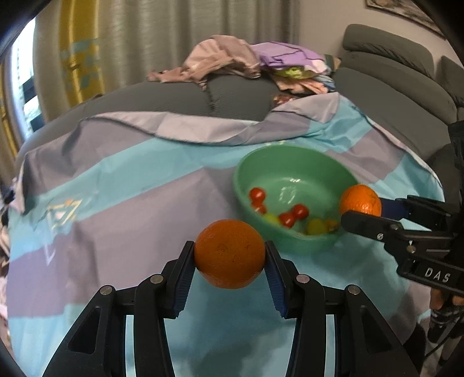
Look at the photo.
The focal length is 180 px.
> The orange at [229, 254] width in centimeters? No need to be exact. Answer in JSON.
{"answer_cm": 4}
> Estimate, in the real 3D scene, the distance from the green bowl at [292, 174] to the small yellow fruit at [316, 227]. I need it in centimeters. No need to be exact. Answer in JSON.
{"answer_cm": 14}
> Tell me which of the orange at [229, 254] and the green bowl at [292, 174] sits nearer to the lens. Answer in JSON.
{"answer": "orange"}
